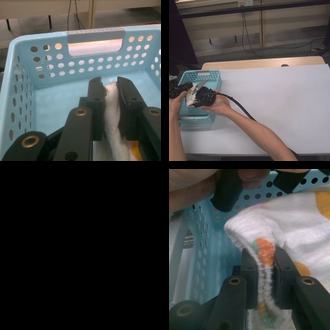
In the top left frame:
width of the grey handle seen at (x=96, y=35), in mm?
about 16 mm
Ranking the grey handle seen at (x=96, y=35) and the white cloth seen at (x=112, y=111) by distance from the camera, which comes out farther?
the grey handle
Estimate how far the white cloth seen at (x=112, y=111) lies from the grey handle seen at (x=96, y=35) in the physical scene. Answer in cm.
about 13.5 cm
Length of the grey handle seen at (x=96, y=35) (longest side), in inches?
about 3.0 in
